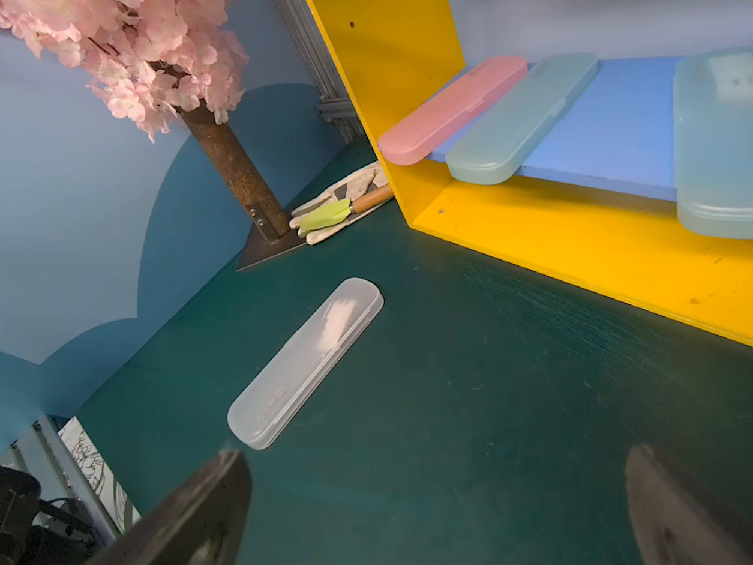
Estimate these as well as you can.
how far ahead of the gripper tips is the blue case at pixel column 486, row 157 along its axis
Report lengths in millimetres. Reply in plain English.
Approximately 318 millimeters.
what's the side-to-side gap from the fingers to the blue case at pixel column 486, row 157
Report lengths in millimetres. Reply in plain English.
Roughly 47 millimeters to the right.
